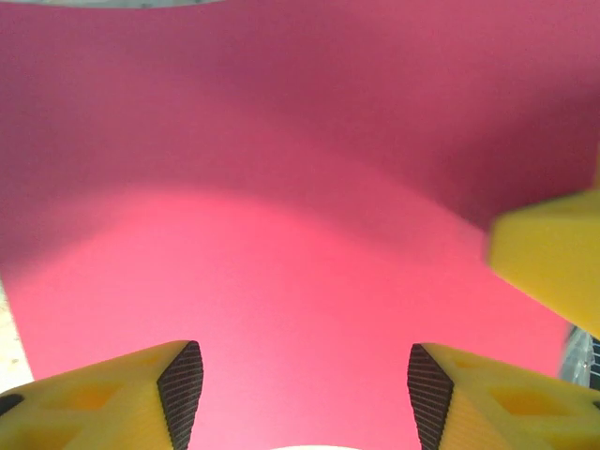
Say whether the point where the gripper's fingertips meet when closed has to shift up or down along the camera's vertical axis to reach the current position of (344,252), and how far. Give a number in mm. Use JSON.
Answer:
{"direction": "up", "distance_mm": 26}

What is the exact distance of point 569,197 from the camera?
3.72 inches

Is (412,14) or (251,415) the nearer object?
(412,14)

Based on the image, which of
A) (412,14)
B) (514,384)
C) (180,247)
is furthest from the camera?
(180,247)

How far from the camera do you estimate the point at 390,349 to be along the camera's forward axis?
0.12 meters

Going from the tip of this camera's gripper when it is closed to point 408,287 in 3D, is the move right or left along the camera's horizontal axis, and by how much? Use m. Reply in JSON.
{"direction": "right", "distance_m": 0.032}

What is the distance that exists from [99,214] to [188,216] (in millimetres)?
27

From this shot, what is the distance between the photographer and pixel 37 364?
118mm

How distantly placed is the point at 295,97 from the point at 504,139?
0.189 ft

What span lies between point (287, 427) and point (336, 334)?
0.04m

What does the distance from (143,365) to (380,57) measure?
91mm

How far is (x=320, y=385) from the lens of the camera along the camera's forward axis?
0.12 metres

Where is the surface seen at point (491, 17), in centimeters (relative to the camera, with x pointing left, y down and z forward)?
(-4.7, -5.1, 8.8)

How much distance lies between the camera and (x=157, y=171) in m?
0.10

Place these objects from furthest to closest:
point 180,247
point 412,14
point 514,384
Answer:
1. point 180,247
2. point 412,14
3. point 514,384

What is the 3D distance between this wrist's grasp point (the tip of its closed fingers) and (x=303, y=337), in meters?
0.03

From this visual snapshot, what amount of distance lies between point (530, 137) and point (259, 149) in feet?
0.24

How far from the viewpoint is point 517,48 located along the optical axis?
0.09 meters

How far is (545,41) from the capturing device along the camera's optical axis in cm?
9.0

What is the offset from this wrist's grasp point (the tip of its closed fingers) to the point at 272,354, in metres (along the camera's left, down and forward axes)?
(0.010, 0.008, 0.026)

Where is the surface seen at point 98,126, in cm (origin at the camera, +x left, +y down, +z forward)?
(5.6, -2.8, 10.1)

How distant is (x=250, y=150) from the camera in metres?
0.10

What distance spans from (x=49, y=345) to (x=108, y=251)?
0.04 meters

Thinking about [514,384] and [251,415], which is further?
[251,415]

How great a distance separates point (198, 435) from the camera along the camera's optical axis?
13.2cm

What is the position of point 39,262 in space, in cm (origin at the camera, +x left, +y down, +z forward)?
(8.1, 1.2, 11.3)

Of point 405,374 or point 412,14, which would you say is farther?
point 405,374
